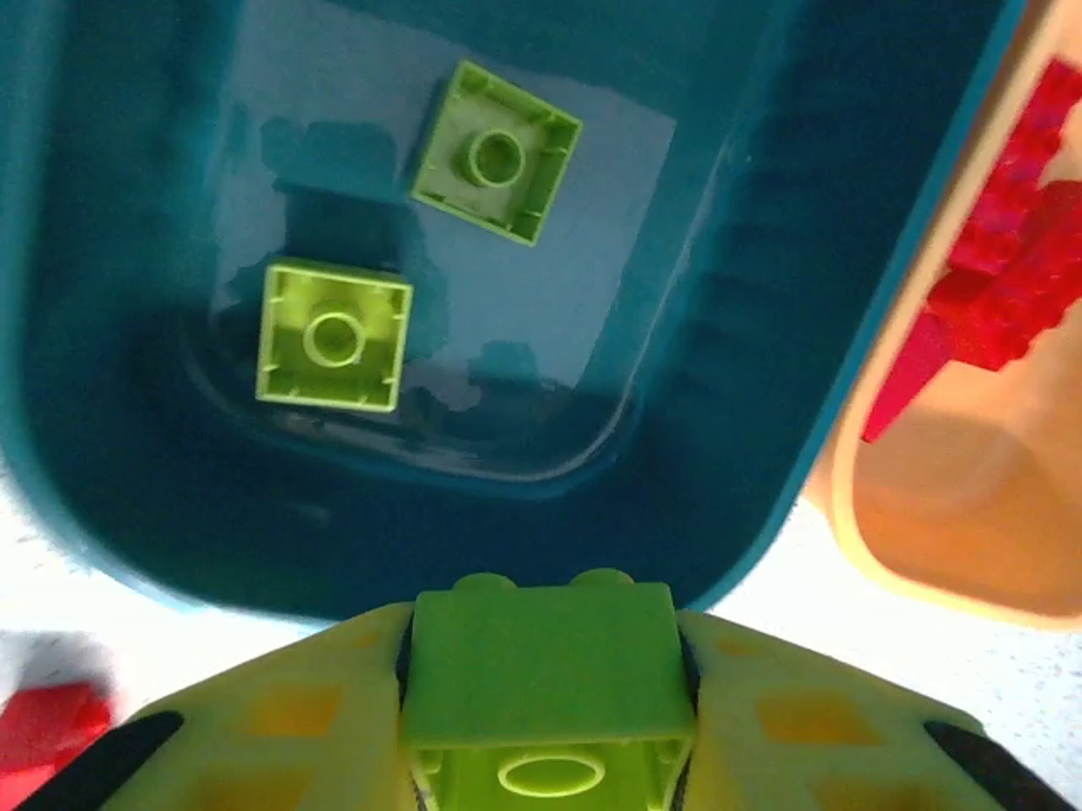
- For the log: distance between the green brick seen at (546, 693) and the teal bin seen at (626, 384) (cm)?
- approx. 14.2 cm
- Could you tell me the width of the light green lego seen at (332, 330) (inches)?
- approx. 1.3 in
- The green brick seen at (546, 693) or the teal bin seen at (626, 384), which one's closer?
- the green brick
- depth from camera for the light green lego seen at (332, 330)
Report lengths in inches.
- approx. 6.2 in
